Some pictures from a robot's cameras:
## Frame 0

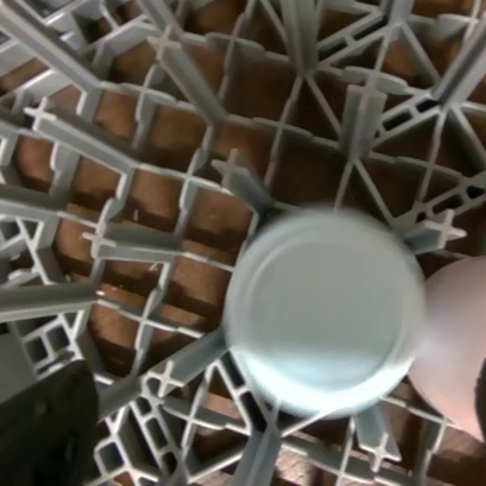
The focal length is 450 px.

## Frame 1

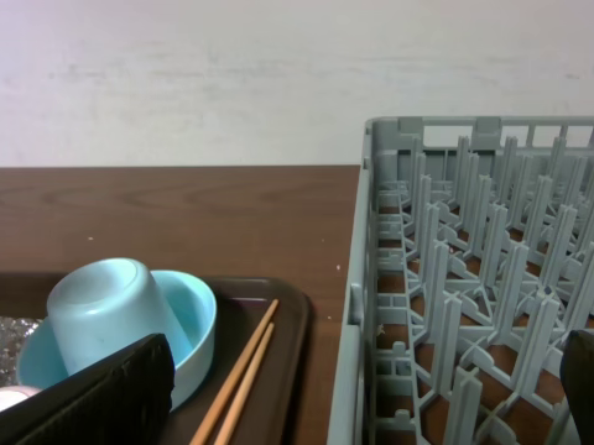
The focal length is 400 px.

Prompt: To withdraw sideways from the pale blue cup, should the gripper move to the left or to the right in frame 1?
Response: right

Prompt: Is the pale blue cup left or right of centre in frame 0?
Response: right

